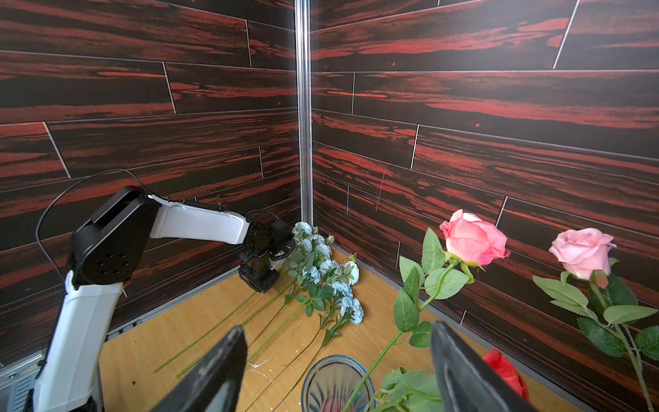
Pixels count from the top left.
fingertips → the leaf at 406,312: 0.247 meters
